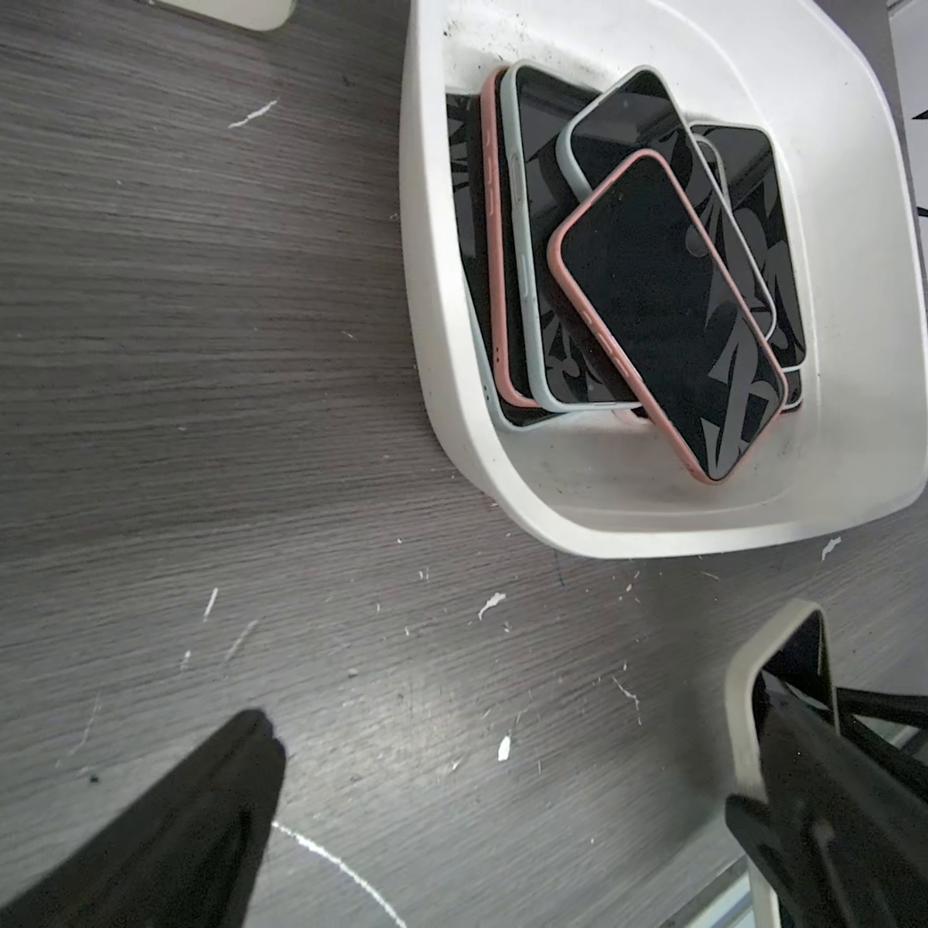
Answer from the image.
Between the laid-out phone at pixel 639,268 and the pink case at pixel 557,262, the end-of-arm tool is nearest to the pink case.
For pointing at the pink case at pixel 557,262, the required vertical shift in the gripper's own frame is up.
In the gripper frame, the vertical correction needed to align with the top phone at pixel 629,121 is 11 cm up.
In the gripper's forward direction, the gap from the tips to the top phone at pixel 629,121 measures 23 cm.
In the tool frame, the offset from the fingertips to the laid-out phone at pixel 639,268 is 6 cm right, 5 cm up and 19 cm forward.
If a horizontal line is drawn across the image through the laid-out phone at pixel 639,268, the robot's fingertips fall below it.
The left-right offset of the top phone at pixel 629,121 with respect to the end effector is 6 cm right.
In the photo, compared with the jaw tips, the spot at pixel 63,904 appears lower.
